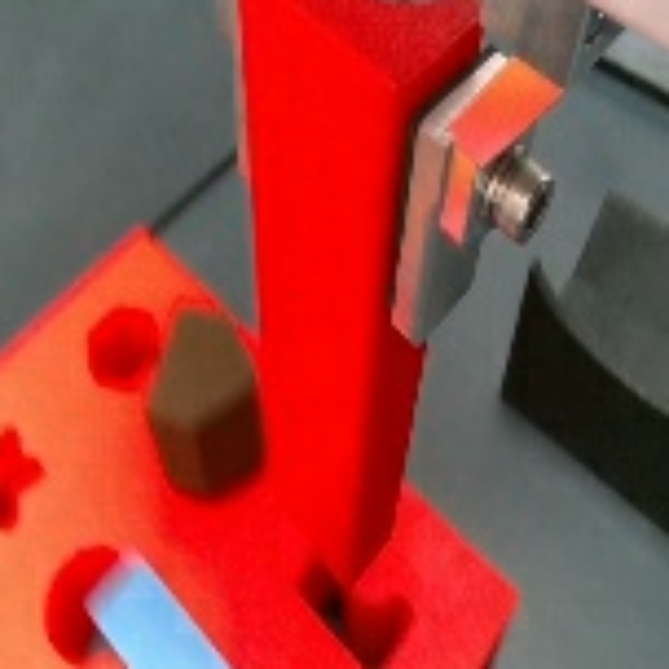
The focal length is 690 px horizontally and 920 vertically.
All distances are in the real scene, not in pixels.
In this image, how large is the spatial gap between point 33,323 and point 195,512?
0.522 feet

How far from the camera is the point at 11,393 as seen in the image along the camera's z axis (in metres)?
0.31

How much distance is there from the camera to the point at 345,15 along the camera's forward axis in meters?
0.12

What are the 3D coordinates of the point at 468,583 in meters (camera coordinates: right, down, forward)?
(0.051, 0.072, 0.265)

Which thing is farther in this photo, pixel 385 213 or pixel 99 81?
pixel 99 81

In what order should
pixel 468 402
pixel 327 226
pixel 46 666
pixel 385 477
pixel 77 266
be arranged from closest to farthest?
pixel 327 226 → pixel 385 477 → pixel 46 666 → pixel 468 402 → pixel 77 266

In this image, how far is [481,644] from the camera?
0.26 m

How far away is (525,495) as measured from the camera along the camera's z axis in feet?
1.11

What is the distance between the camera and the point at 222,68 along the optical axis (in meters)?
0.45

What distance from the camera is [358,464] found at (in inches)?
6.98

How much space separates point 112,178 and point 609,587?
0.31 m

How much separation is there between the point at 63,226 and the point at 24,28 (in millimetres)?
84

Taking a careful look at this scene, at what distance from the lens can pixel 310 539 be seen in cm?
22.3

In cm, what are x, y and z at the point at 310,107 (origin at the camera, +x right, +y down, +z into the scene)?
(-0.5, -3.1, 12.7)

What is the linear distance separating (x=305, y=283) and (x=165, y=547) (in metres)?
0.15

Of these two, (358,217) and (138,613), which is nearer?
(358,217)

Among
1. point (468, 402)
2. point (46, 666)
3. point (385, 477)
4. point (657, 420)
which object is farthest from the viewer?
point (468, 402)

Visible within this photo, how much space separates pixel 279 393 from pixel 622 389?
0.595 feet

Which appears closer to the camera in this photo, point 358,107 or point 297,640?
point 358,107

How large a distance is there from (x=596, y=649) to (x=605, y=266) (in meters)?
0.16

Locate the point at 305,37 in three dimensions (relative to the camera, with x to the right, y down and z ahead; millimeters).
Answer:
(-5, -38, 119)

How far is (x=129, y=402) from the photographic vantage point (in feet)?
1.00

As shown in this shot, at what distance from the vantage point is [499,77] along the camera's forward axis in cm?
11.3
